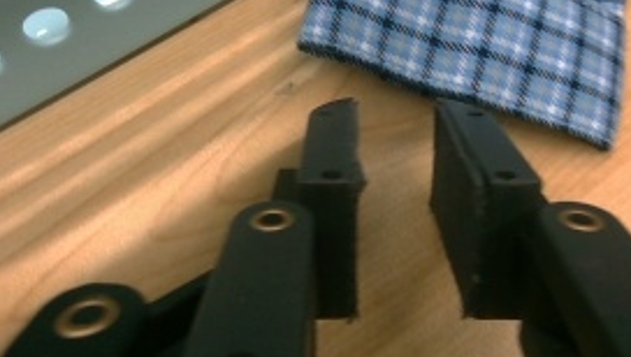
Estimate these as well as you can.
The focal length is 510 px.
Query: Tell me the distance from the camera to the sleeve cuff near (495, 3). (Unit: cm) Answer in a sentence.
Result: The sleeve cuff near (495, 3) is at a depth of 11.4 centimetres.
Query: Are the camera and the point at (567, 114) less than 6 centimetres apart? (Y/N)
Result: N.
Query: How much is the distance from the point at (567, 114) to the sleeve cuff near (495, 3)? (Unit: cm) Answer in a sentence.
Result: Measured point to point, the point at (567, 114) and the sleeve cuff near (495, 3) are 3.1 centimetres apart.
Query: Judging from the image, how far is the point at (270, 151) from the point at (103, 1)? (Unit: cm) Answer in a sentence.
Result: Measured point to point, the point at (270, 151) and the point at (103, 1) are 5.0 centimetres apart.
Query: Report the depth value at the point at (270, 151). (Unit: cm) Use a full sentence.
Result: The distance from the camera to the point at (270, 151) comes out to 12.0 centimetres.
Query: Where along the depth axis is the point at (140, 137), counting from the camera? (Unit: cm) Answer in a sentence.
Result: The range from the camera to the point at (140, 137) is 12.3 centimetres.
